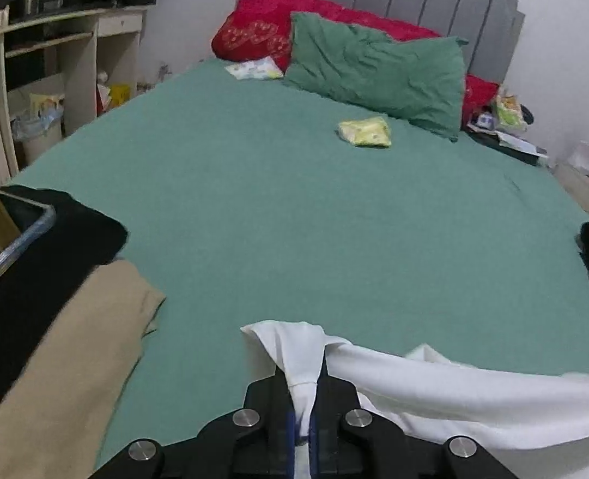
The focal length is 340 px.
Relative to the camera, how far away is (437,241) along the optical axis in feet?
1.537

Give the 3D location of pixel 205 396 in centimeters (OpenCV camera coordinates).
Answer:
(-6.9, 11.9, 23.1)

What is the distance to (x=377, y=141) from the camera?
70.9 cm

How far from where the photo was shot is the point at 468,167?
0.789 meters

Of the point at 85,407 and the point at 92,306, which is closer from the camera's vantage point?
the point at 85,407

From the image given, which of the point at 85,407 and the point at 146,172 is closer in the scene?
the point at 85,407

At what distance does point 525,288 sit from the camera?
42.3 centimetres

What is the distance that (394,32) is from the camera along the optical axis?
1107mm

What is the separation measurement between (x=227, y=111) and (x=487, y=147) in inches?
35.81

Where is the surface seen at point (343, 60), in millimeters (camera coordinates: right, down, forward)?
(160, -600, 998)

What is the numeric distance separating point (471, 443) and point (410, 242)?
41.1 cm

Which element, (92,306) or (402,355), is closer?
(92,306)

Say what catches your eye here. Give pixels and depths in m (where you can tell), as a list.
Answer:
- white garment (494, 397)
- small yellow packet (366, 132): 0.711 m
- pillows (374, 69): 0.959 m
- bed (303, 211): 0.457 m

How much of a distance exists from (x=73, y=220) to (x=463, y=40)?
1.187 metres

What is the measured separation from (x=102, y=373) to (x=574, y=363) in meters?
0.536

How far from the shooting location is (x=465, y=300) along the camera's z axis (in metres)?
0.377

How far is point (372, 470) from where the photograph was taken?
5.8cm

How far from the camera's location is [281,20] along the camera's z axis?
1088 mm
